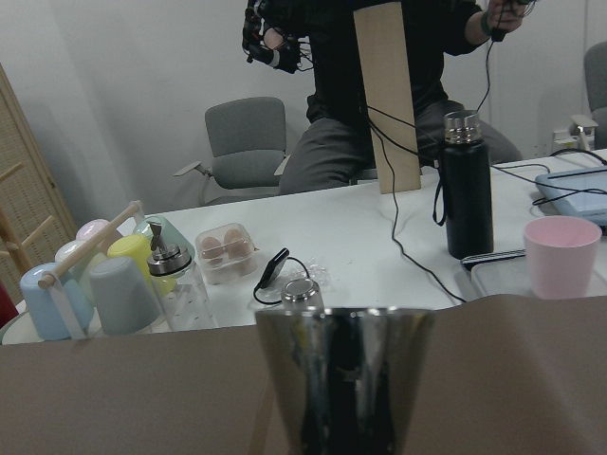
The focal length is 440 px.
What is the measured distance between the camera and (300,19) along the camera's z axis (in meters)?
1.149

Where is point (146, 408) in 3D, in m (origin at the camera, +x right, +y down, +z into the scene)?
(-0.140, 0.158, 0.392)

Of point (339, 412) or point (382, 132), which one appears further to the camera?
point (382, 132)

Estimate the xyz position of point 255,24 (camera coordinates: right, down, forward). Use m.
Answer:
(-0.120, -0.509, 1.089)

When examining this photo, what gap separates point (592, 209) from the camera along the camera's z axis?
0.707m

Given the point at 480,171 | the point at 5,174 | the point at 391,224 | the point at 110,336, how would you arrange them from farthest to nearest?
the point at 391,224 → the point at 5,174 → the point at 480,171 → the point at 110,336

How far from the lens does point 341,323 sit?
13.0cm

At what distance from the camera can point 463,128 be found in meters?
0.626

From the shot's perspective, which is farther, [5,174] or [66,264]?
[5,174]

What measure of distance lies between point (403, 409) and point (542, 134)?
2.399 metres

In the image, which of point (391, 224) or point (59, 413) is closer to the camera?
point (59, 413)

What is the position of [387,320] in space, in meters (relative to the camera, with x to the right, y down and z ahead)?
(0.025, 0.027, 0.131)

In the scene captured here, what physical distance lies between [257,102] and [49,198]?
994mm

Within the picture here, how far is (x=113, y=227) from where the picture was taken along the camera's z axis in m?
0.664

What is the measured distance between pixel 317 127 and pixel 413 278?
74.3cm

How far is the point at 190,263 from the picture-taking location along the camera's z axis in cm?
53.8

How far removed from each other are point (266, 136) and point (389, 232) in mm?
1440

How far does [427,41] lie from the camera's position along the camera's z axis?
1.215 metres

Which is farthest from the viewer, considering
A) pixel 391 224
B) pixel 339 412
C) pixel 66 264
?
pixel 391 224

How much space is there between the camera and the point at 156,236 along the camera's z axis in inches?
20.59

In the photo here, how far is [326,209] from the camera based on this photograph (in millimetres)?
1008

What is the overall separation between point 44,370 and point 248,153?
180.9 centimetres

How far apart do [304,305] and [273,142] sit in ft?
5.414
